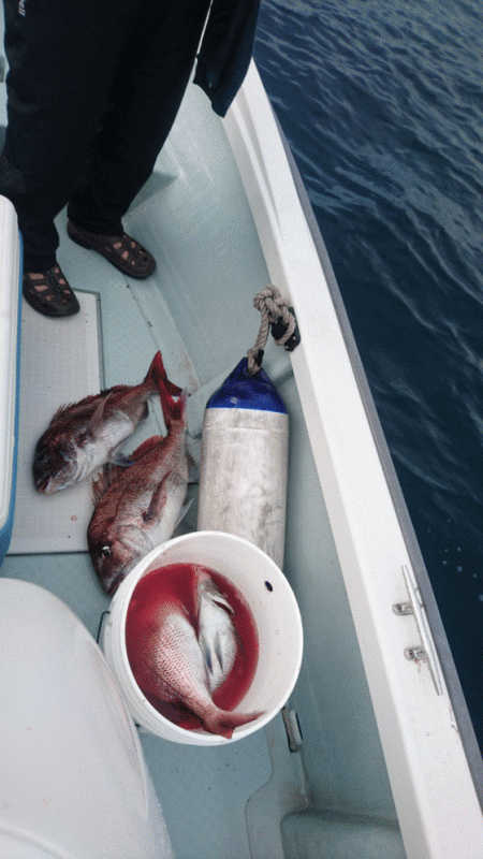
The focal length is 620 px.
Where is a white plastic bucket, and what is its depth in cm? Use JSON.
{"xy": [265, 615], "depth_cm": 106.6}
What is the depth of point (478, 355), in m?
2.375
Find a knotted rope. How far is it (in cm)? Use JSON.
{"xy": [268, 319], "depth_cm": 119.8}
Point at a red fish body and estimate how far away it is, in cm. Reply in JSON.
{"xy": [138, 498], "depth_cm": 127.8}
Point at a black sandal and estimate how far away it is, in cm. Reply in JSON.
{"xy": [116, 250], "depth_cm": 165.7}
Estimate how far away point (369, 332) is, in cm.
232.7
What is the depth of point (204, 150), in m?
1.657
